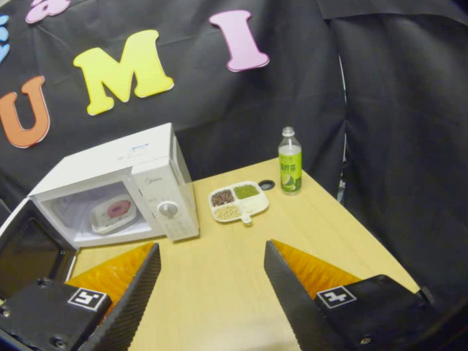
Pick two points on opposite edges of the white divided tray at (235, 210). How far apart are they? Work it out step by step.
Physical span ≈ 15.9 cm
Opposite edges: (212, 213), (265, 195)
Apparent span = √((265 - 212)² + (213 - 195)²) = 56 px
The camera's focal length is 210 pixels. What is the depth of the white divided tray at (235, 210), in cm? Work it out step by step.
Depth = focal length × physical span / apparent span = 210 × 15.9 / 56 = 59.6 cm
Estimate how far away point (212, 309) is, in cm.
30.8
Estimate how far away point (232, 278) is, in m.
0.37
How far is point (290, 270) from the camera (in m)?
0.09
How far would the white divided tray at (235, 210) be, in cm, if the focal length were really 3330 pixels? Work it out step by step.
Depth = focal length × physical span / apparent span = 3330 × 15.9 / 56 = 945.5 cm
